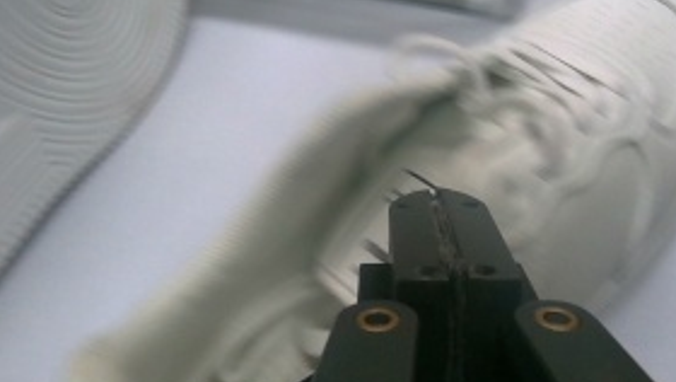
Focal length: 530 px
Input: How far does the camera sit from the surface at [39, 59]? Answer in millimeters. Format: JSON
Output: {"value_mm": 249}
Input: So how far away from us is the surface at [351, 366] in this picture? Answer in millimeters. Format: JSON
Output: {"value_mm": 61}
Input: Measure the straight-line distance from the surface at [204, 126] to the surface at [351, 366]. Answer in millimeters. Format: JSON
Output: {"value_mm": 246}
